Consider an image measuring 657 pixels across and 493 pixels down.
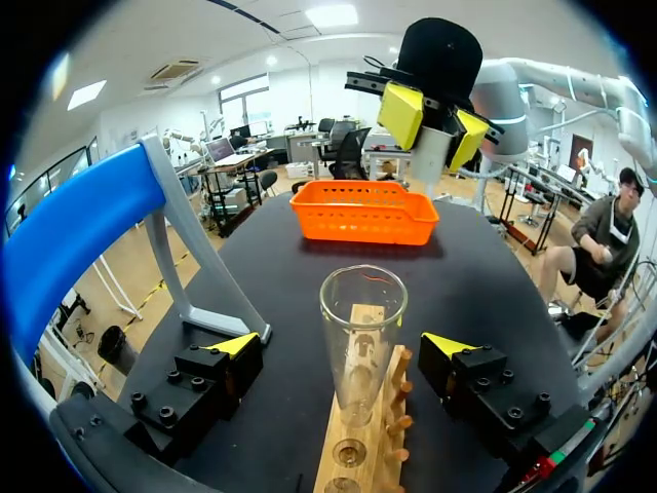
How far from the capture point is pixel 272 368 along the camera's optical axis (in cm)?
23.2

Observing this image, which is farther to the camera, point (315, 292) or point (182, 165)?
point (182, 165)

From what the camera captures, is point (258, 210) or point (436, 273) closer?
point (436, 273)

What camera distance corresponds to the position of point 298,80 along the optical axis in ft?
12.49

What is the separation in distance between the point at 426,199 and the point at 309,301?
0.35m

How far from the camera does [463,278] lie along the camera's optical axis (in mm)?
343

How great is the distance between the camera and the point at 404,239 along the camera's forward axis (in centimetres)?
42.2

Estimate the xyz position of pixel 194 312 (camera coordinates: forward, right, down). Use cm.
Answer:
(28.1, -22.8, 8.8)

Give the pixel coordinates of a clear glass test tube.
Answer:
(361, 340)

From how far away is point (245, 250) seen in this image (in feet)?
1.44

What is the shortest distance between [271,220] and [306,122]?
424.0 centimetres

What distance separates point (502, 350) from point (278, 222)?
21.25 inches

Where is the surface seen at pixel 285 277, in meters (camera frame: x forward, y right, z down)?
(0.367, -0.092, 0.036)

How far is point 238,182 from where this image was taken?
8.622ft

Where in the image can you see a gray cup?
(430, 158)

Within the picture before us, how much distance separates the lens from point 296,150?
11.734ft

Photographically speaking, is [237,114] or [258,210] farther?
[237,114]

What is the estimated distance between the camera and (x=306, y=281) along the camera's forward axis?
1.168 ft

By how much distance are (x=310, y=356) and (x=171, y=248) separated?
256.2 cm
